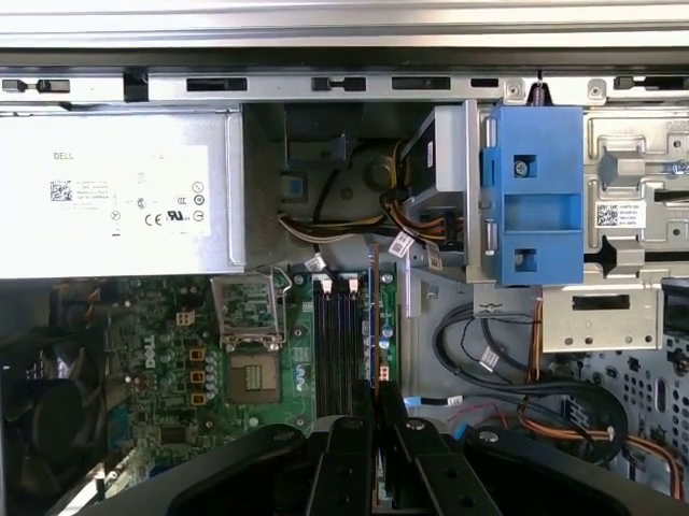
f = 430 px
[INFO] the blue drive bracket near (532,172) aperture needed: 4 cm
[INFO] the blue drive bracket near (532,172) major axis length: 8 cm
